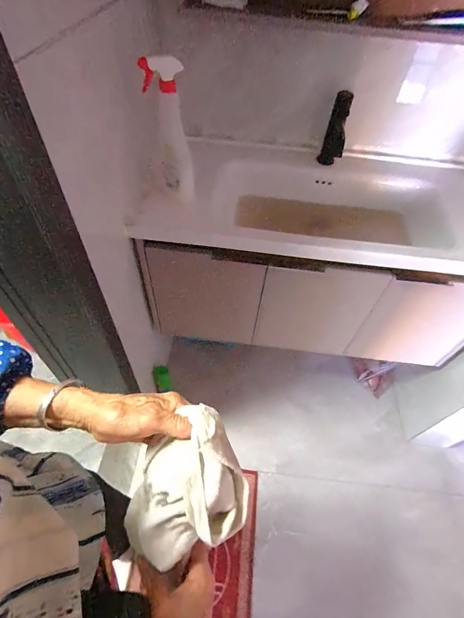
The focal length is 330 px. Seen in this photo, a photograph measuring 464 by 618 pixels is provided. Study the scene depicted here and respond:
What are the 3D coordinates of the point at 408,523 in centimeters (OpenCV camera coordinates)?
(66.1, 80.4, 122.7)

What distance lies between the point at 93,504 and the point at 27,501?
0.114 meters

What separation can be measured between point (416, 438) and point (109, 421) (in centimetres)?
142.3

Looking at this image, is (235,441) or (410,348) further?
(235,441)

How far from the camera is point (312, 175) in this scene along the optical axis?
1.009 m

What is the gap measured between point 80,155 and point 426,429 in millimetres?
1455

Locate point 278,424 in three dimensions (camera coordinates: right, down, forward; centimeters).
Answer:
(19.8, 49.0, 138.3)

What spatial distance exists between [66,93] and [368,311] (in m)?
0.885

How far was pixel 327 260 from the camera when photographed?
78.5cm

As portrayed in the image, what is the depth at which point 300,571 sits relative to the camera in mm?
1172

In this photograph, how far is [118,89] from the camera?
660 millimetres

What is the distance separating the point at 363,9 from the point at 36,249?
0.877 meters

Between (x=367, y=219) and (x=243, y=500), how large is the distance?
2.868ft

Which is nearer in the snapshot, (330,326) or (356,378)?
(330,326)

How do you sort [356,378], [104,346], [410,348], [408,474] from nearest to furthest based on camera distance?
[104,346] < [410,348] < [408,474] < [356,378]

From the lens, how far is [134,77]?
0.641 metres

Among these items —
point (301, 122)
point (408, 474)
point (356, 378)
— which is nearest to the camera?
point (301, 122)

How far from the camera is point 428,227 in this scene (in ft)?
3.012

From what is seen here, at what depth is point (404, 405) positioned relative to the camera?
1.384 m

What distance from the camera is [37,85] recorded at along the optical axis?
2.002 ft

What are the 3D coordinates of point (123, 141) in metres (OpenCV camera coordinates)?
(-0.255, -0.392, 0.768)

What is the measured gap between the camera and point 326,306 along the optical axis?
3.078ft

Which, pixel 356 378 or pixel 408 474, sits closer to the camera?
pixel 408 474
